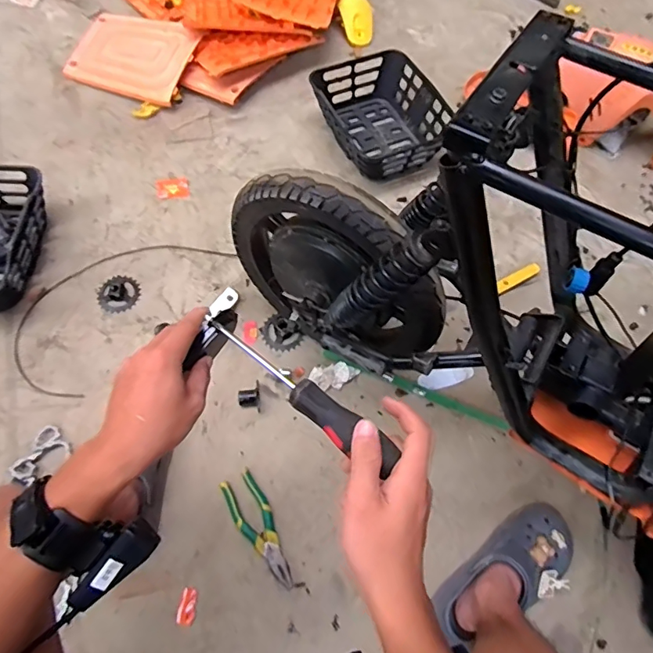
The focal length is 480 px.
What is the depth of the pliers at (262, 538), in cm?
79.8
